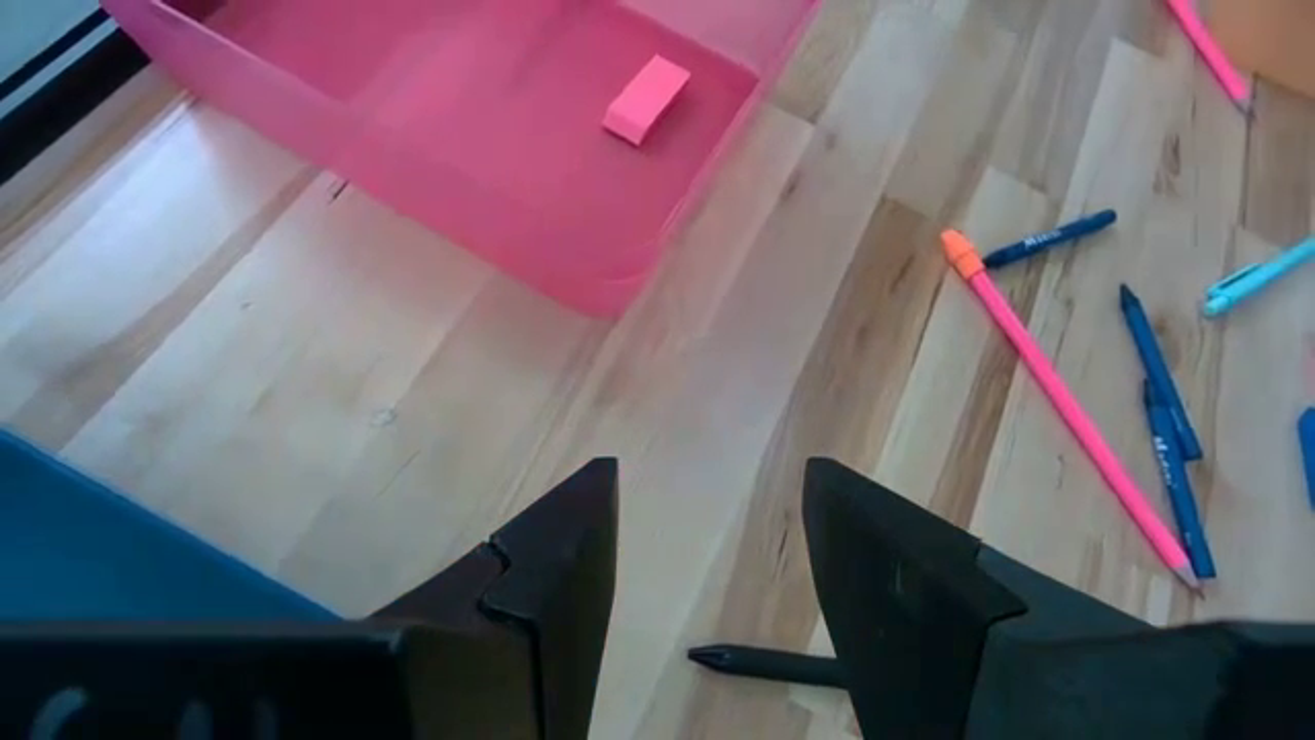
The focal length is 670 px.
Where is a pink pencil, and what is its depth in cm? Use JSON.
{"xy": [960, 253], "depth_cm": 31.4}
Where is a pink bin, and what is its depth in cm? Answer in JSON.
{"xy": [436, 95], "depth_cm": 30.8}
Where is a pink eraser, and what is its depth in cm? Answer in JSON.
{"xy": [646, 99], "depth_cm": 31.6}
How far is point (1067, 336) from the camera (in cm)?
31.2
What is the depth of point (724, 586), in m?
0.247
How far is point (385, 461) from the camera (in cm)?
24.6
